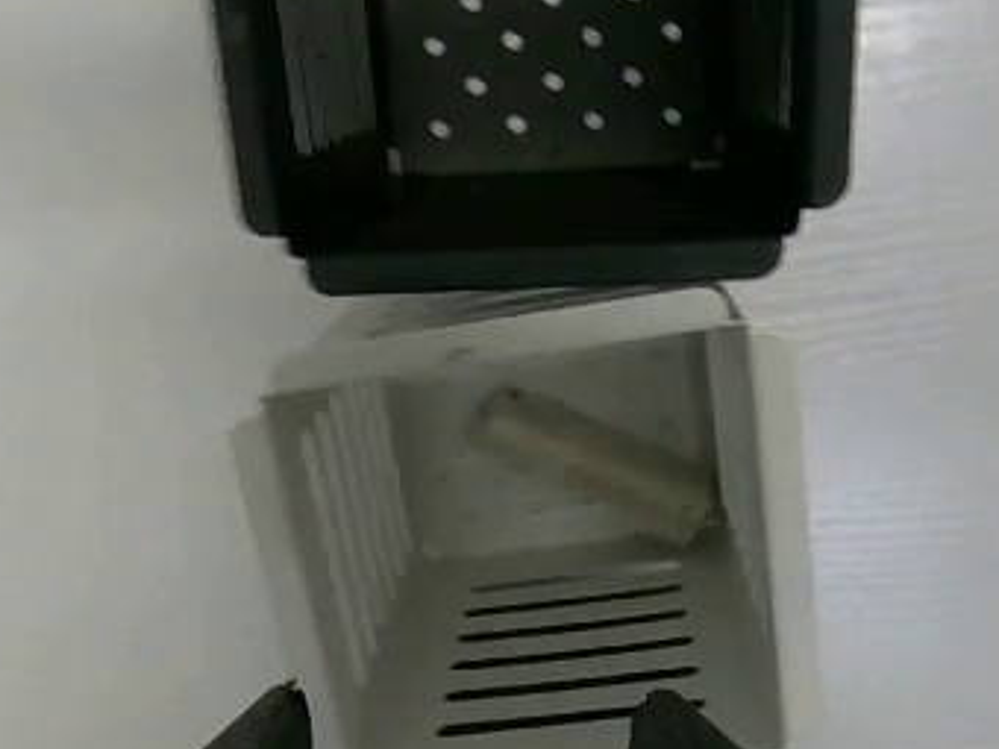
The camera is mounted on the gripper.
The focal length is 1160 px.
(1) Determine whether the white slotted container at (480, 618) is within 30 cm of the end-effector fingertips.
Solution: yes
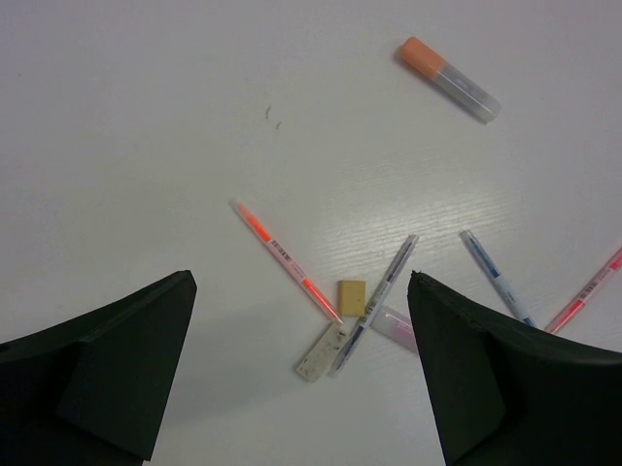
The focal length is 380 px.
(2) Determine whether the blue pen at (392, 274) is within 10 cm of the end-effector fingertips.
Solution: no
